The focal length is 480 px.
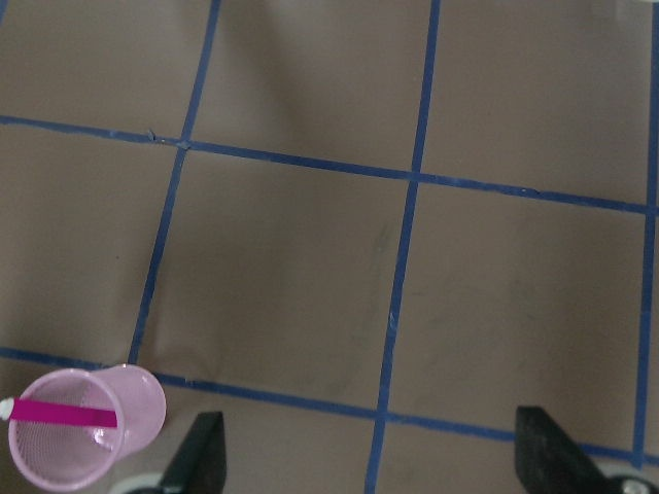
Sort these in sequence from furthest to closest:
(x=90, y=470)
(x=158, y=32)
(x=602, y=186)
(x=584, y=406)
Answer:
(x=158, y=32) → (x=602, y=186) → (x=584, y=406) → (x=90, y=470)

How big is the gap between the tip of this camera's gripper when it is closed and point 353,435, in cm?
31.4

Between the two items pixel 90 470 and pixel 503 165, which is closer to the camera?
pixel 90 470

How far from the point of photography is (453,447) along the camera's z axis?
0.445 metres

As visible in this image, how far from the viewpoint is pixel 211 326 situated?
470 mm

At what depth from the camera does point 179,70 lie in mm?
518

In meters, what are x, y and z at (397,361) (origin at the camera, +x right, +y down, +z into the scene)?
(0.060, 0.114, 0.459)

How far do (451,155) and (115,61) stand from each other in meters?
0.380

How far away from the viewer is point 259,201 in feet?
1.609

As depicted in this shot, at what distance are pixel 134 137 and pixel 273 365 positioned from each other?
0.925 ft

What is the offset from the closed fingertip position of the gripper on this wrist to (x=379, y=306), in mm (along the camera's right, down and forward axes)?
(32, 1, 309)

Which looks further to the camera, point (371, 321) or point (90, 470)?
point (371, 321)

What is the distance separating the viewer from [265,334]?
0.467 metres

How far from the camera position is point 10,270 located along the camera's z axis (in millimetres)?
486

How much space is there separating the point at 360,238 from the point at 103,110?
311 mm

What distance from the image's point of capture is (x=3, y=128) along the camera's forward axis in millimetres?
513

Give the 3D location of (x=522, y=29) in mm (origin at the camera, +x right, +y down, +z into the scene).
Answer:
(203, -233, 515)

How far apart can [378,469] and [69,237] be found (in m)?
0.385

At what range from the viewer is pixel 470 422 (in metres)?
0.448

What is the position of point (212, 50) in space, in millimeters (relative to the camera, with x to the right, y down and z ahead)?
(-135, -212, 521)

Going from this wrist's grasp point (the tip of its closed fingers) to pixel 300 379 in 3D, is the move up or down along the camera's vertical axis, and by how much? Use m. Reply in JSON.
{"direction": "down", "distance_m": 0.071}

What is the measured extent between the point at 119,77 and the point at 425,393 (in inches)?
18.18

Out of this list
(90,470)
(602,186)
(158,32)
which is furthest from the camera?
(158,32)

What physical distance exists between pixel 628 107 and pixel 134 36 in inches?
21.20

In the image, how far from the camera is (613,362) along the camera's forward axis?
1.488 feet

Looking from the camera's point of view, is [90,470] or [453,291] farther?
[453,291]

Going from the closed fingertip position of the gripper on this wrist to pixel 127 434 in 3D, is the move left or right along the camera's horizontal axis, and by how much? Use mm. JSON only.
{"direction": "left", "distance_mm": 178}
